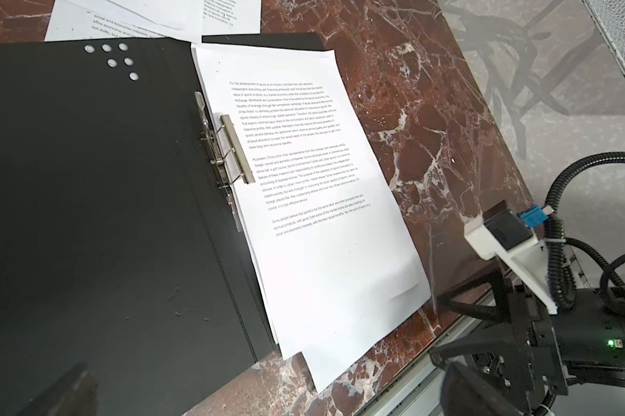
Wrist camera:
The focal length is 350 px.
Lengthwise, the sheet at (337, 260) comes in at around 31.1 centimeters.
